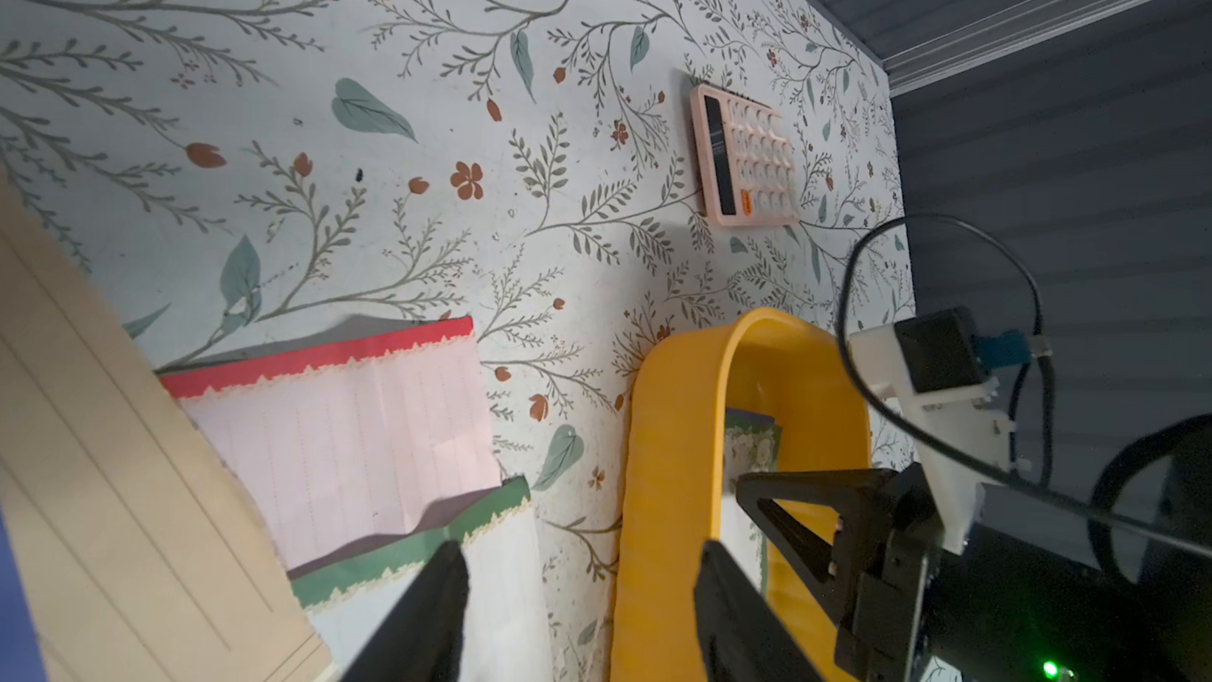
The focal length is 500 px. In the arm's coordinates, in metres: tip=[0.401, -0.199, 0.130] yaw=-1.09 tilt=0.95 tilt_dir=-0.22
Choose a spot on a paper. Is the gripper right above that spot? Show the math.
Paper: pixel (350, 430)
Going straight down, the gripper lands at: (374, 490)
Error right in the image ≈ -0.010 m
Error up in the image ≈ 0.020 m
Image right, in the arm's axes = (cos(yaw), sin(yaw)) = (cos(-1.09), sin(-1.09)) = (0.462, -0.887)
Image up, in the arm's axes = (-sin(yaw), cos(yaw)) = (0.887, 0.462)
Move = error right × image right + error up × image up = -0.010 × (0.462, -0.887) + 0.020 × (0.887, 0.462) = (0.013, 0.018) m
New position = tip + move = (0.401, -0.199) + (0.013, 0.018) = (0.414, -0.181) m
Length of the move = √(0.013² + 0.018²) = 0.022 m
Lined up (within 0.02 m)? 0.022 ≥ 0.02, so no
